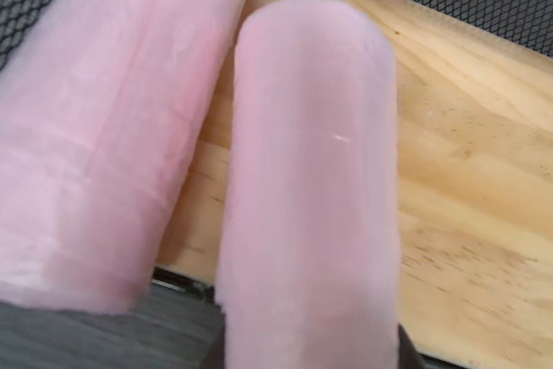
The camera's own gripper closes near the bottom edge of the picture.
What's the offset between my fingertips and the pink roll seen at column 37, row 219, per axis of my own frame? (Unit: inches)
2.0 to the left; 1.7 up; 0.2 back

